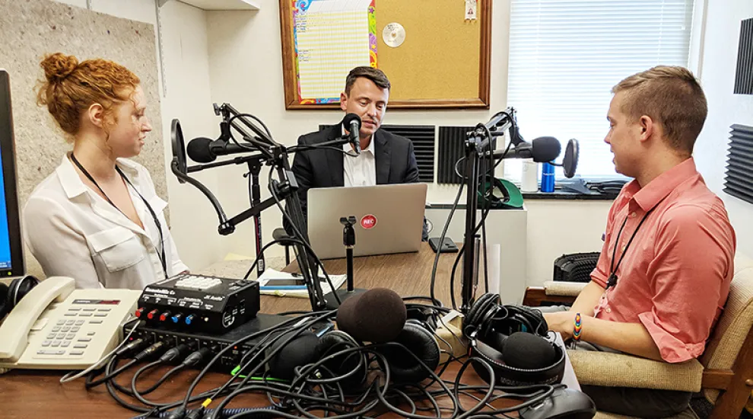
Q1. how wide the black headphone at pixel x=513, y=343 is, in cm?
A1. 15.3 cm.

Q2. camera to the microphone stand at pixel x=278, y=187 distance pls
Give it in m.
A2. 1.404 m.

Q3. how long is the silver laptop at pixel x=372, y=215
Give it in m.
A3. 0.328 m.

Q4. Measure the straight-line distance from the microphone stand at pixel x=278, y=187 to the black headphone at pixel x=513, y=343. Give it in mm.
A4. 541 mm.

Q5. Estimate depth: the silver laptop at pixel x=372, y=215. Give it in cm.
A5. 203.2 cm.

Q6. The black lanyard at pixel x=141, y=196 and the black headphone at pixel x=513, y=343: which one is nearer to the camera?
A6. The black headphone.

